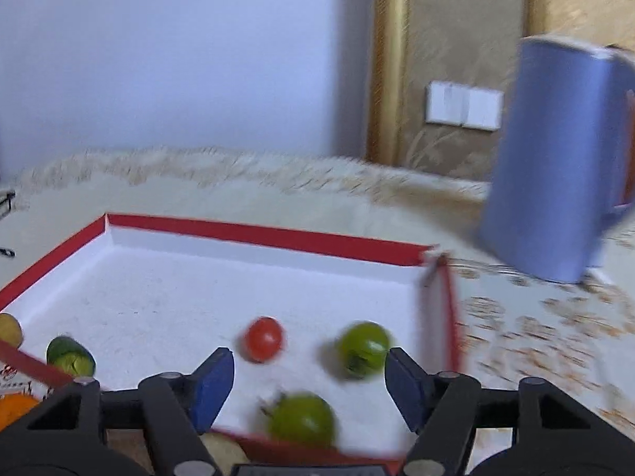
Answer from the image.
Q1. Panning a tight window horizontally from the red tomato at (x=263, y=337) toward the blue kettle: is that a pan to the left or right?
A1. right

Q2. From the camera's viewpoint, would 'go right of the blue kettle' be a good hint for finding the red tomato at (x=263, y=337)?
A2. no

